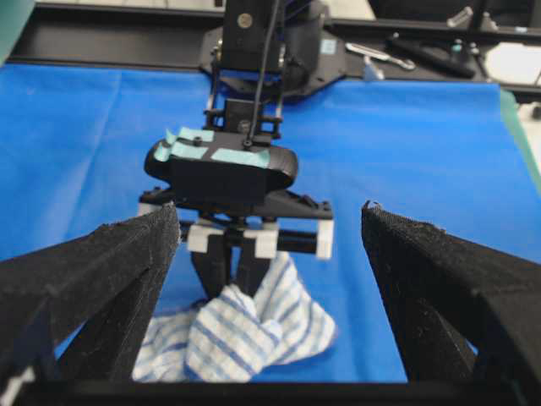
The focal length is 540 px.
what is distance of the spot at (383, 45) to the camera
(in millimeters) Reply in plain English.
Somewhere near 866 millimetres.

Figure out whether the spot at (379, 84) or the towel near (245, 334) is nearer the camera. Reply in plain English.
Looks like the towel near (245, 334).

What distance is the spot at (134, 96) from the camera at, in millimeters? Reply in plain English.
Estimated at 707 millimetres.

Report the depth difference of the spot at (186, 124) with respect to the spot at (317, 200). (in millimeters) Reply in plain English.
By about 87 millimetres.

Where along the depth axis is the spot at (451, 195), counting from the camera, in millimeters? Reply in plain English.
593 millimetres from the camera.

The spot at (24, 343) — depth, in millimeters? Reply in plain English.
Roughly 89 millimetres from the viewpoint.

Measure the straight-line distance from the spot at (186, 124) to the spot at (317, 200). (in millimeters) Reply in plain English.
They're about 199 millimetres apart.

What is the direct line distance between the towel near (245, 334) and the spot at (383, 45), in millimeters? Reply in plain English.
My estimate is 626 millimetres.

